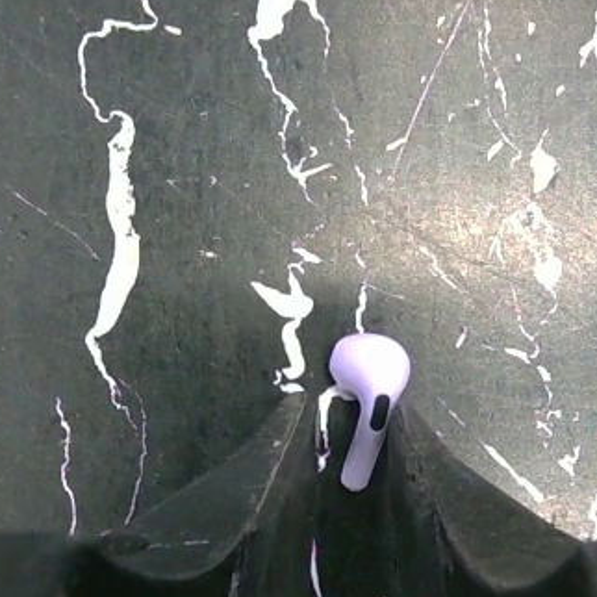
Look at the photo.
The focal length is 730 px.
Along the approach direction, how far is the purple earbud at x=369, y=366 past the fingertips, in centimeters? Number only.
0.8
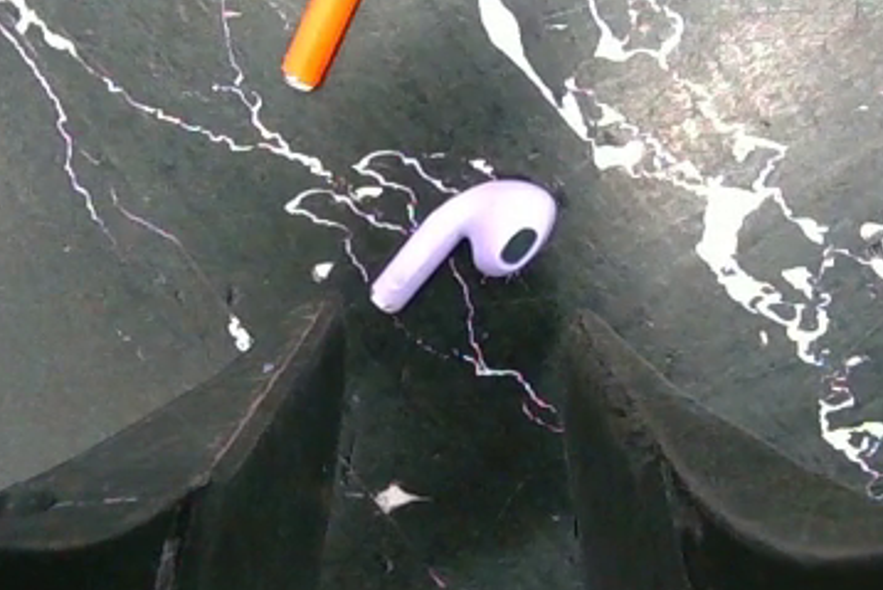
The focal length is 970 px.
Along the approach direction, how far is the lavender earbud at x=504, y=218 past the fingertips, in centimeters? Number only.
1.2
